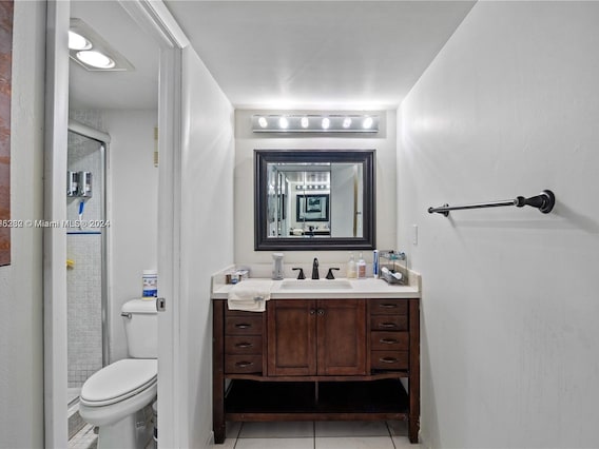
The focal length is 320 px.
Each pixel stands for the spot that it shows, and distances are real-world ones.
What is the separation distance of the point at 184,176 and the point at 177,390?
3.42ft

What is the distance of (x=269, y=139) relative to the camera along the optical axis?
2.58 metres

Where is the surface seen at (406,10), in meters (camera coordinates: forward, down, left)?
(1.34, -0.90, -0.45)

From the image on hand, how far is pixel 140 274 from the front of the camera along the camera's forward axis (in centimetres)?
233

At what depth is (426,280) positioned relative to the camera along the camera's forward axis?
73.1 inches

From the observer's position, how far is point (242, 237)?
260 cm

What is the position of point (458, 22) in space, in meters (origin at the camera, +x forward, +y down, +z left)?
(1.40, -0.89, -0.70)

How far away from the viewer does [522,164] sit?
3.20 ft

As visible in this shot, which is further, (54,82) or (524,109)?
(524,109)

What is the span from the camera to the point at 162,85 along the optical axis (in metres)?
1.60

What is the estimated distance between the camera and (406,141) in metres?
2.24

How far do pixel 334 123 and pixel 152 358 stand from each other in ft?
6.94

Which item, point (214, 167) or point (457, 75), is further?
point (214, 167)

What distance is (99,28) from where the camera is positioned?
1.49 meters

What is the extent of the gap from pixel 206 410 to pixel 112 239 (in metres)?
1.26

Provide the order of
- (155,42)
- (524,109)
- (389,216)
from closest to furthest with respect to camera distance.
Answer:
(524,109) < (155,42) < (389,216)

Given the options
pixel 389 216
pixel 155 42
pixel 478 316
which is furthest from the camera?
pixel 389 216

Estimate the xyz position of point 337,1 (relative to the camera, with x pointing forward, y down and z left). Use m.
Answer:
(1.31, -0.90, -0.16)

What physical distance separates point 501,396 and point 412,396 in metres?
0.98

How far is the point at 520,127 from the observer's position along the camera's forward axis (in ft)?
3.22

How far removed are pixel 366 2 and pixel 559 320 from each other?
51.9 inches

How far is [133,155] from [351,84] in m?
1.50

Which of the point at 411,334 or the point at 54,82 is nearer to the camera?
the point at 54,82
